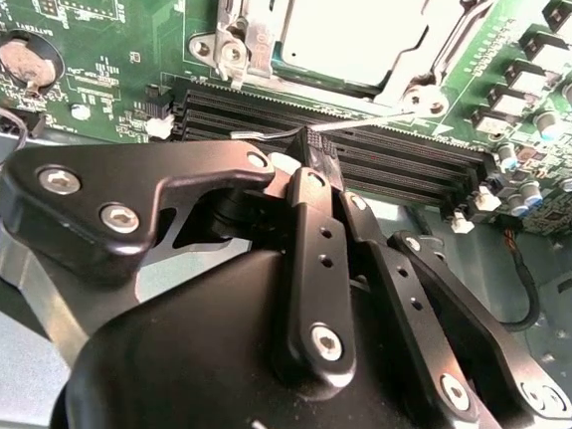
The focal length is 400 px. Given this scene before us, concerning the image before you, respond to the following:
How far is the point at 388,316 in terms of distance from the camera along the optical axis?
0.089m

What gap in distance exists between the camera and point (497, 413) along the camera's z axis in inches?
3.46

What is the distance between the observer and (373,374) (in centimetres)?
7.6

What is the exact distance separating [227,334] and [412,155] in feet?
0.459

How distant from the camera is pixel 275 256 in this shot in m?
0.093

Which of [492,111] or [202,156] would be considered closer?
[202,156]

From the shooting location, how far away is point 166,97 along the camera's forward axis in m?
0.153

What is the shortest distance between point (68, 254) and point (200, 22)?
0.338 feet

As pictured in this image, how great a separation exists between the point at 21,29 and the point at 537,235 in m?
0.271

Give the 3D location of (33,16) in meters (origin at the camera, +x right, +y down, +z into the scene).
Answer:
(-0.093, -0.073, 0.143)

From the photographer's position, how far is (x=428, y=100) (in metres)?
0.153

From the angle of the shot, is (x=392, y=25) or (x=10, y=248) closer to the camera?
(x=10, y=248)

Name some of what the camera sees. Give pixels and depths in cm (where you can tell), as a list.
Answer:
- thin wire (363, 121)
- green motherboard (95, 24): 14.4 cm
- cpu (348, 29): 13.0 cm

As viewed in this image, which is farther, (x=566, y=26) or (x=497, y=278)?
(x=497, y=278)

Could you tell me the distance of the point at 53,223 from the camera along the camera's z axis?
68 mm

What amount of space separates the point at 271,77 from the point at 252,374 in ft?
0.379

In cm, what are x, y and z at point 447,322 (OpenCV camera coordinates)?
(4.5, 3.0, 11.0)

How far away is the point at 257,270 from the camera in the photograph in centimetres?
8.6
